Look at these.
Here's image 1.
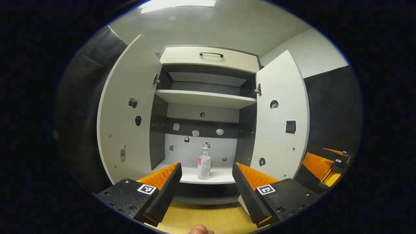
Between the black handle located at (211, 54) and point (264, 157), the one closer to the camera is point (264, 157).
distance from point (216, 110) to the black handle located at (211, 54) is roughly 0.39 m
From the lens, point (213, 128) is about 0.67 m away.
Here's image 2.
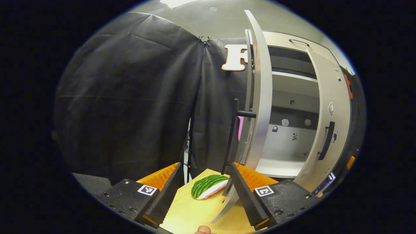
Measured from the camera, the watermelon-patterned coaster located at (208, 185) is 0.45 m away.
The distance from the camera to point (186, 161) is 0.79 m.
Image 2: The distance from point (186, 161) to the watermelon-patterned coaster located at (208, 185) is 0.38 m.
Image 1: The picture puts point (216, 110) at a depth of 0.68 m.
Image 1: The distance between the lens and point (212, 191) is 0.50 m.
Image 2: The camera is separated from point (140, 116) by 0.41 m.
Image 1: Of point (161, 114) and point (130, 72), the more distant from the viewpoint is point (161, 114).
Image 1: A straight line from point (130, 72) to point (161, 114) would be 0.38 m long.
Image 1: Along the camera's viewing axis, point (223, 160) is 0.66 m out.
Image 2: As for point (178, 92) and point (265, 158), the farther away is point (178, 92).
